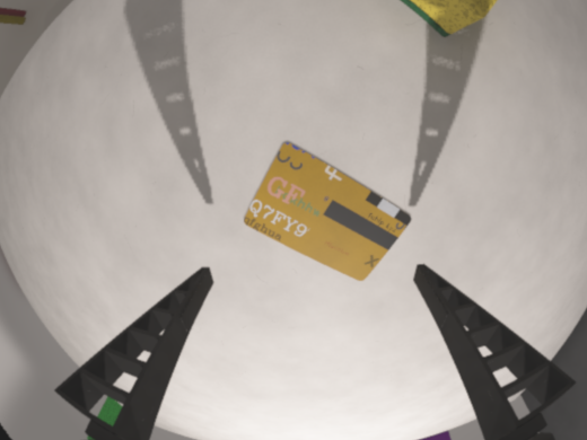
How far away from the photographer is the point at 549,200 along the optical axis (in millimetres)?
111

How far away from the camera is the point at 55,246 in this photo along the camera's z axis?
0.18 metres

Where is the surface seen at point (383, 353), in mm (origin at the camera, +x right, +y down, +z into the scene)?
(79, 124, 183)

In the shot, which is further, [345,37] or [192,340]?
[192,340]

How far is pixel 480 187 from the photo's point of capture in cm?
11.6

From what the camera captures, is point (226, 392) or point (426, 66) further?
point (226, 392)

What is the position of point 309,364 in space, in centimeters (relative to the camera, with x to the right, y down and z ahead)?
(1.3, 13.7, 19.5)

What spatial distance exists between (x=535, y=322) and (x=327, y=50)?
1.231 ft

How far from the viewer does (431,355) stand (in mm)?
186

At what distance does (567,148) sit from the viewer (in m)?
0.09

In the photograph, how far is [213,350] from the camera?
0.20 m

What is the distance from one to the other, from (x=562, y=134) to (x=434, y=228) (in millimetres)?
146

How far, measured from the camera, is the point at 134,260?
163 millimetres

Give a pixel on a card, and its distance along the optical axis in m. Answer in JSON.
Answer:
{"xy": [324, 214], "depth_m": 0.132}

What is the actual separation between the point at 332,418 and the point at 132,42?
461 millimetres

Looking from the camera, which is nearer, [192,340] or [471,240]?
[471,240]

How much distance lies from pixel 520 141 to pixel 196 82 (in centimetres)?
20.6

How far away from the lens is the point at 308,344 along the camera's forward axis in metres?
0.18
